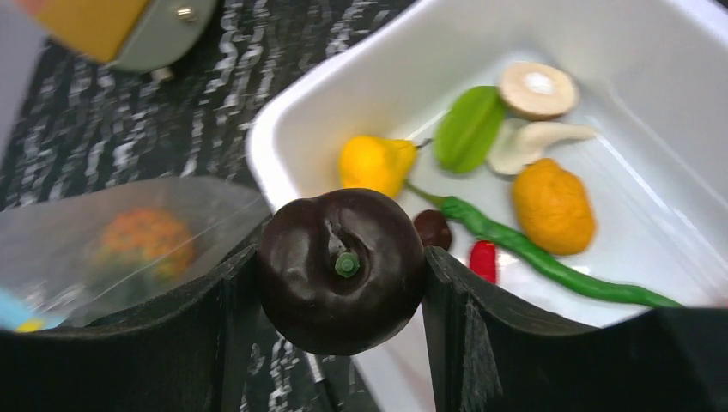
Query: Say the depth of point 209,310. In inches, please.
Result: around 3.5 in
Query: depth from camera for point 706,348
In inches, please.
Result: around 1.3 in
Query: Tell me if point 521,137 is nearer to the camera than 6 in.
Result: nope
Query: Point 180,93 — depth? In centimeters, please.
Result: around 53.4 cm
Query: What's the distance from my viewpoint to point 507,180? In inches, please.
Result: around 15.0 in
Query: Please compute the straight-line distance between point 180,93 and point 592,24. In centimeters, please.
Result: around 51.0 cm
